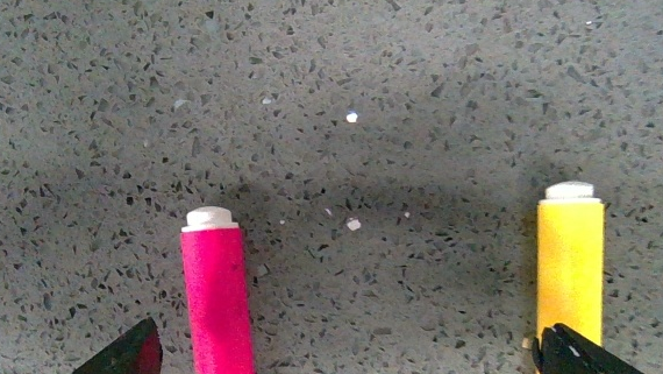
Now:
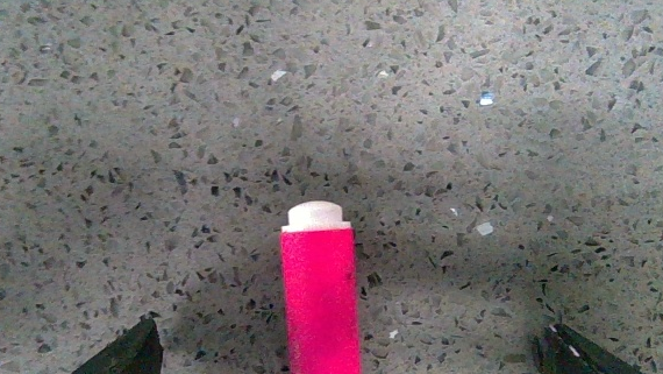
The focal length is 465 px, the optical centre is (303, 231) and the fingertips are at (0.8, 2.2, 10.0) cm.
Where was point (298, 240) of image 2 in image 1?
[194, 238]
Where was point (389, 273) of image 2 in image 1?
[276, 264]
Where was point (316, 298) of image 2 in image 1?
[211, 286]
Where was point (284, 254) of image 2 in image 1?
[183, 251]
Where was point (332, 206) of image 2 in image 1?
[221, 210]
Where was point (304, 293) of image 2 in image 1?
[200, 282]
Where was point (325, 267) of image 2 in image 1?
[217, 260]
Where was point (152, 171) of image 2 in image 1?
[77, 186]
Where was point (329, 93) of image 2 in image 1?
[222, 117]
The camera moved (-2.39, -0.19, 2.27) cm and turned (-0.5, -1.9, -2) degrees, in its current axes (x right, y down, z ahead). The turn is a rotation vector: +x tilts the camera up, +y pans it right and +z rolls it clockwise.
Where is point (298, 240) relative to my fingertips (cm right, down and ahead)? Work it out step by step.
Same point in image 1: (194, 238)
Lens distortion: small
With the camera's turn undone = (194, 238) rotated by (0.5, 1.9, 2) degrees = (210, 230)
Disparity in x = 210 - 298 = -88 px
Pixels from centre = 210 - 303 = -93 px
Depth = (focal length × move right - pixels from centre × move ahead) / disparity = (465 × (-2.39) - (-93) × 2.27) / (-88) = (-1111.35 - (-211.11)) / (-88) = -900.24 / (-88) = 10.2 cm
Right of the camera = (x - centre x) × depth / focal length = (298 - 303) × 10.2 / 465 = -0.1 cm
Down from the camera = (y - centre y) × depth / focal length = (240 - 231) × 10.2 / 465 = 0.2 cm
From the fingertips = (right, down, depth) - fingertips = (-0.1, 0.2, 10.2) - (0.8, 2.2, 10.0) = (-0.9, -2.0, 0.2) cm
Between the fingers? maybe
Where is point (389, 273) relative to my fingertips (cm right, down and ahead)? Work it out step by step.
Same point in image 1: (276, 264)
Lens distortion: small
With the camera's turn undone = (276, 264) rotated by (0.5, 1.9, 2) degrees = (290, 259)
Disparity in x = 290 - 389 = -99 px
Pixels from centre = 290 - 303 = -13 px
Depth = (focal length × move right - pixels from centre × move ahead) / disparity = (465 × (-2.39) - (-13) × 2.27) / (-99) = (-1111.35 - (-29.51)) / (-99) = -1081.84 / (-99) = 10.9 cm
Right of the camera = (x - centre x) × depth / focal length = (389 - 303) × 10.9 / 465 = 2.0 cm
Down from the camera = (y - centre y) × depth / focal length = (273 - 231) × 10.9 / 465 = 1.0 cm
From the fingertips = (right, down, depth) - fingertips = (2.0, 1.0, 10.9) - (0.8, 2.2, 10.0) = (1.2, -1.2, 0.9) cm
Between the fingers? maybe
